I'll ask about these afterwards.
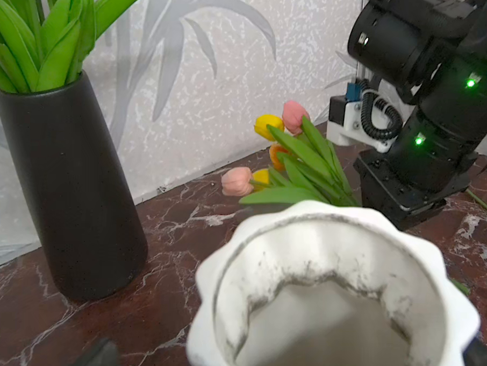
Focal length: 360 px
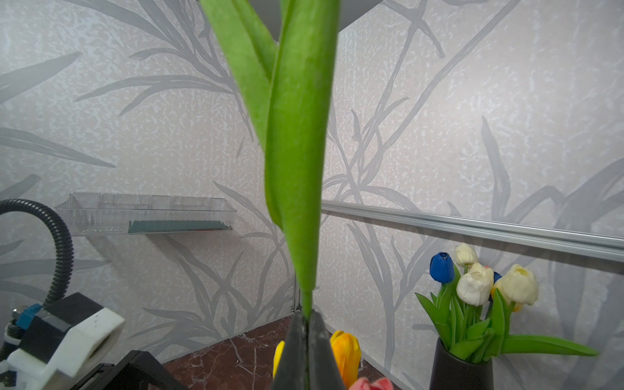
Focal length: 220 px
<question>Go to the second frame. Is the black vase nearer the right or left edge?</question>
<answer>right</answer>
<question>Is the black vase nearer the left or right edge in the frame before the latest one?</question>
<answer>left</answer>
